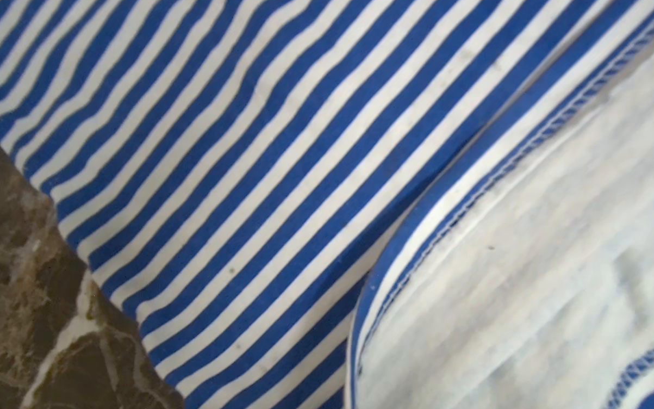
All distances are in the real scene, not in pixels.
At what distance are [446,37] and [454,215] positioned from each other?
0.149ft

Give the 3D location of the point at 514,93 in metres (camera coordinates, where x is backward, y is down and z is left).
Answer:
(-0.096, -0.027, -0.050)

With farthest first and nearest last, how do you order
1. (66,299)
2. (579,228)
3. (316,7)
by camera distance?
(66,299) > (316,7) > (579,228)

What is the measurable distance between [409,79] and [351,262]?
0.051 metres

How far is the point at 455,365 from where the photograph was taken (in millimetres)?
96

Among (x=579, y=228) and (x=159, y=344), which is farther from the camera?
(x=159, y=344)

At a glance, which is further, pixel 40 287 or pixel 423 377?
pixel 40 287

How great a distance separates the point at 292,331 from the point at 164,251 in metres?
0.047

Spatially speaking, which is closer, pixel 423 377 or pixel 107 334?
pixel 423 377

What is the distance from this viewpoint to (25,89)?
0.431 ft

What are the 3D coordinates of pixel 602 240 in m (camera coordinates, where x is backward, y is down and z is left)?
(-0.087, 0.008, -0.070)

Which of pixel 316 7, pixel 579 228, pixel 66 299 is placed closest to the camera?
pixel 579 228

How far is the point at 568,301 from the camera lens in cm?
9.0

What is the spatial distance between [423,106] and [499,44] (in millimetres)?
25

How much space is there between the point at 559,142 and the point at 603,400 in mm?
65

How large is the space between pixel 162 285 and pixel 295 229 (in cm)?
4.7

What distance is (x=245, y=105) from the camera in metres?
0.114

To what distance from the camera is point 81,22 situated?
127 mm

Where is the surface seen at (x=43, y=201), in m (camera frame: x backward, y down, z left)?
(-0.134, 0.000, 0.097)

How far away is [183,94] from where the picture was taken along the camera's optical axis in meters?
0.119

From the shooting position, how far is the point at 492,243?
0.094 metres

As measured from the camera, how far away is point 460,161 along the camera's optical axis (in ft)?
0.321

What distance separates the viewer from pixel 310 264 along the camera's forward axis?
0.108 meters
